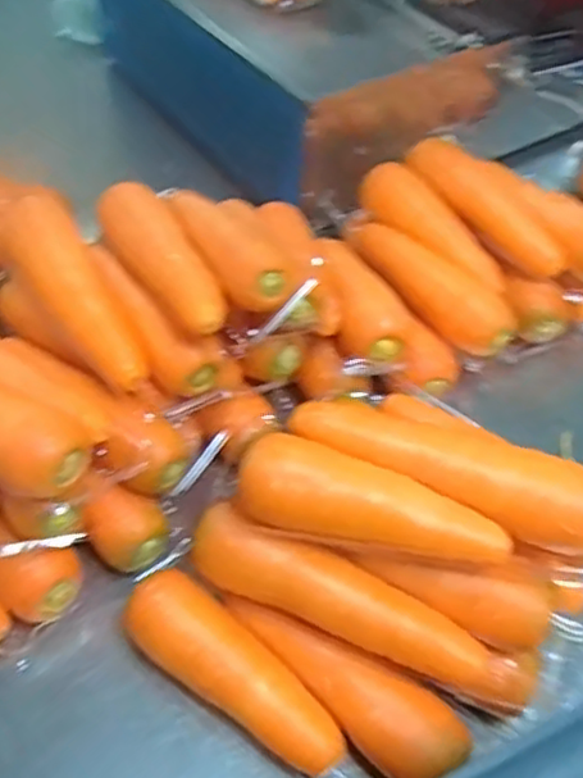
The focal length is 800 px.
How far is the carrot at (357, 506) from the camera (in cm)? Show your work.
Edge pixels: (238, 470), (510, 537)
Actual size ~ 16.6 cm
Size in pixels = sqrt((510 - 238)**2 + (537 - 470)**2) = 280 px
Depth = focal length * actual size / size in pixels = 800 * 16.6 / 280 = 47.4 cm
